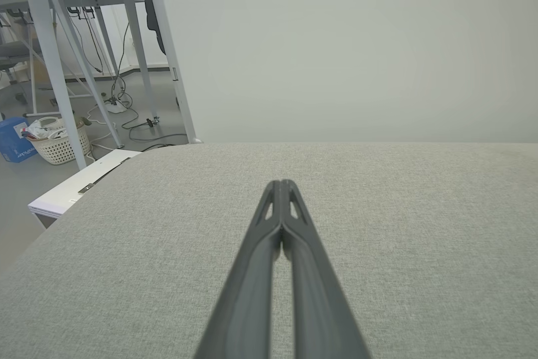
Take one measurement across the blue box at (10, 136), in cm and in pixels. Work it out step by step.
Real size ~ 23.4 cm
Edges: (5, 119), (19, 161)
Apparent size = sqrt((19 - 5)**2 + (161 - 119)**2) = 44 px
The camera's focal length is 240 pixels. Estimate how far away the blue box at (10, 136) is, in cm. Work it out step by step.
Distance = focal length * real size / apparent size = 240 * 23.4 / 44 = 127.6 cm
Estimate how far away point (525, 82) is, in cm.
53.9
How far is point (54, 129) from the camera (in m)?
1.200
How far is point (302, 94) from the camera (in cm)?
64.0
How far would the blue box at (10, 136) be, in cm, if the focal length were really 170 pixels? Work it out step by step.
Distance = focal length * real size / apparent size = 170 * 23.4 / 44 = 90.4 cm
